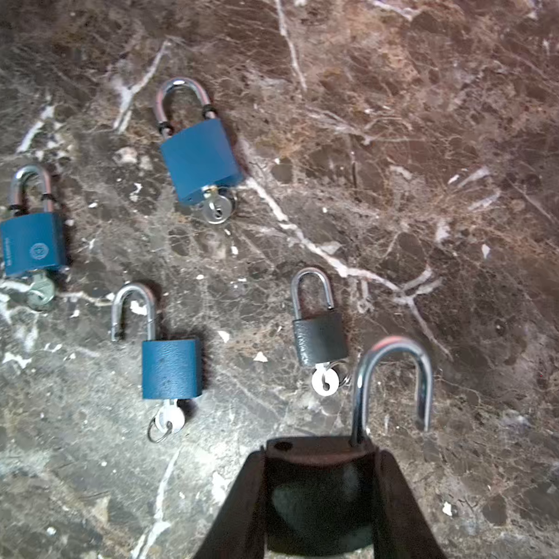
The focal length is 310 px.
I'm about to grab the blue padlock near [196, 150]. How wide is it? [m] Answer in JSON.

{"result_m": 0.043}

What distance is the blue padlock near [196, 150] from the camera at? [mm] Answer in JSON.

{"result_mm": 202}

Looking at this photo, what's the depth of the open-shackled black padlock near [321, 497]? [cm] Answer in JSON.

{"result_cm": 8.4}

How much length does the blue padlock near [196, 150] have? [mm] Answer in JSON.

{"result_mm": 102}

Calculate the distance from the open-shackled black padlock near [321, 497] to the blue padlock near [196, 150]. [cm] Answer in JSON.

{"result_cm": 19.7}

